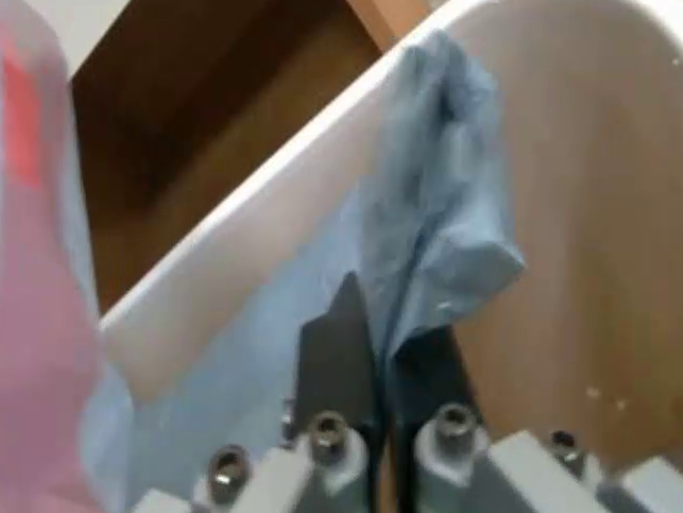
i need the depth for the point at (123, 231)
Approximately 62.8 cm
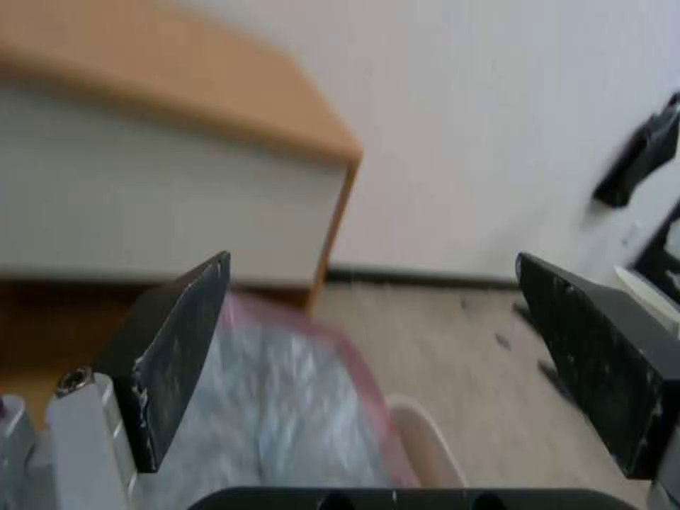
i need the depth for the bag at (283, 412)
Approximately 33.7 cm
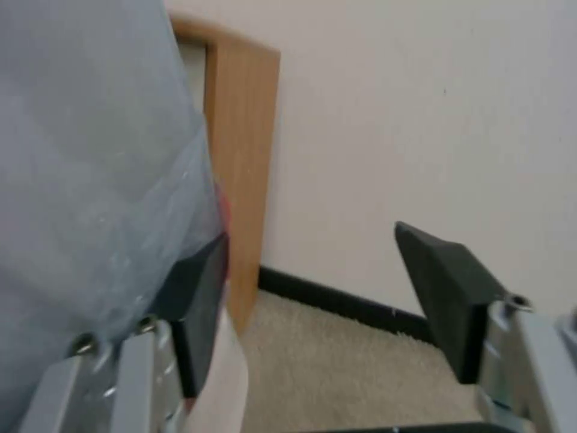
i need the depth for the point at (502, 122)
Approximately 61.5 cm
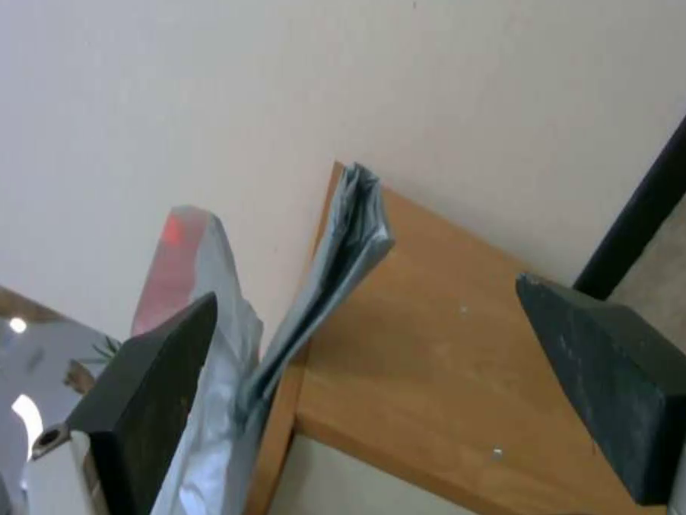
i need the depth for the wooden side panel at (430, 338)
Approximately 32.5 cm
